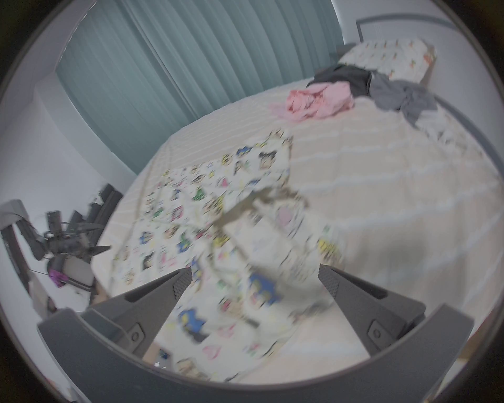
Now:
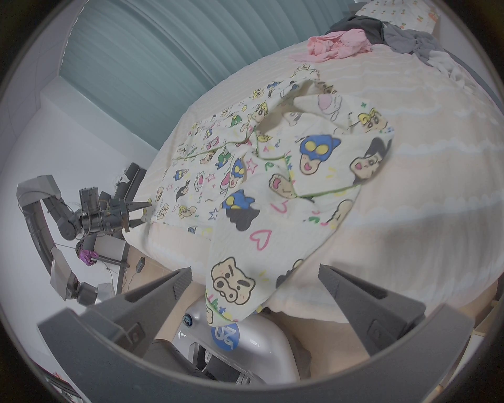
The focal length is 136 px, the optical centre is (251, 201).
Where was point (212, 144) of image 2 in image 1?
[176, 215]
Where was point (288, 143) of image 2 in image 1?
[243, 255]
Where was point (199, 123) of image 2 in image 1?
[170, 172]
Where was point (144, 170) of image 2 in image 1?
[118, 195]
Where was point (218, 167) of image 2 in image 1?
[179, 249]
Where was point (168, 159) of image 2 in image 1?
[138, 207]
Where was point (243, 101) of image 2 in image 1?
[212, 162]
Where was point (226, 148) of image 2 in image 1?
[186, 232]
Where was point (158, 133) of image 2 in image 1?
[138, 157]
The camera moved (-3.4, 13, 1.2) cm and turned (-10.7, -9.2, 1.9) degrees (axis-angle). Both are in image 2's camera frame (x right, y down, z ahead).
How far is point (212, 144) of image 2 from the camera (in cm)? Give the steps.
Match in image 1: (176, 215)
Lens distortion: too large to triangulate
Depth by eye: about 34.1 cm
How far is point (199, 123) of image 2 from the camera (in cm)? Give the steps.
Match in image 1: (170, 172)
Lens distortion: too large to triangulate
Depth by eye: about 53.6 cm
